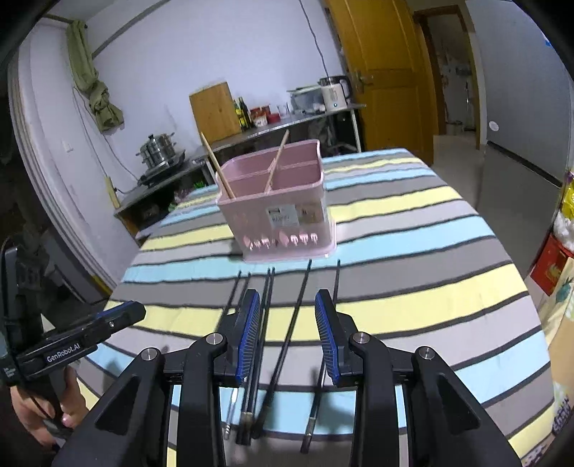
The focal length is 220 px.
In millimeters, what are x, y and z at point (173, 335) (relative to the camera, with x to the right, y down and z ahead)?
(-160, 136, 267)

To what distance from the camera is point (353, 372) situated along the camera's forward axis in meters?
0.063

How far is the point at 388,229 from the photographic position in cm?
30.4

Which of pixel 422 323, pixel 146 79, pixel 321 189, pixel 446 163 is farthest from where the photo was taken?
pixel 446 163

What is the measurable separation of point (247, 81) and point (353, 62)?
0.796 m

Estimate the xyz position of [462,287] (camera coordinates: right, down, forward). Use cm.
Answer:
(20.6, 5.4, 19.2)

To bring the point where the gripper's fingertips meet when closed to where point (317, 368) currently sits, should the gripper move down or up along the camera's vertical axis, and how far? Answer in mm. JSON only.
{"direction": "down", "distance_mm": 90}

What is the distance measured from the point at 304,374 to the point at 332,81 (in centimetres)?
149.1

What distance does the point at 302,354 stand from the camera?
0.208 metres

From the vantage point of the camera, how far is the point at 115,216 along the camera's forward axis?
115.9 centimetres

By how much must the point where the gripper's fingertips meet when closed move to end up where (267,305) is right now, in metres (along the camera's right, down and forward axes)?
(-0.024, 0.045, 0.140)

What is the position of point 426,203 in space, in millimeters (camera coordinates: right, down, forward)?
(239, -64, 316)

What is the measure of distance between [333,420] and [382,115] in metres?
1.811

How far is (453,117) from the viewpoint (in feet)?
7.455

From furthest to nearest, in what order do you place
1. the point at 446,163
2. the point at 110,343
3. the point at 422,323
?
the point at 446,163 → the point at 110,343 → the point at 422,323

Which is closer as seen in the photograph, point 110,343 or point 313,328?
point 313,328

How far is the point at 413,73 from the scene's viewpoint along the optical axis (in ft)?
3.943

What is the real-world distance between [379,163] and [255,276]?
41.4 cm

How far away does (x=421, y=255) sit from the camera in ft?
0.812

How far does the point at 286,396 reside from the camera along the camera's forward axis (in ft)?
0.579

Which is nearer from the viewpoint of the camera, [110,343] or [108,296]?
[110,343]

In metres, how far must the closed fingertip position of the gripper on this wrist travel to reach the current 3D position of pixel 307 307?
0.131

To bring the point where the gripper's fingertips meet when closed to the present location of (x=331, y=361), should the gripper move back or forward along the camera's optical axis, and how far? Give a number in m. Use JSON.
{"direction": "back", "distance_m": 0.057}

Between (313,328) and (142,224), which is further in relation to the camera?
(142,224)

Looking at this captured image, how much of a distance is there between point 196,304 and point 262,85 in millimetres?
1682

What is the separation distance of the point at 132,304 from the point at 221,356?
150mm

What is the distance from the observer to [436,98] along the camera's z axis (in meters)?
2.072
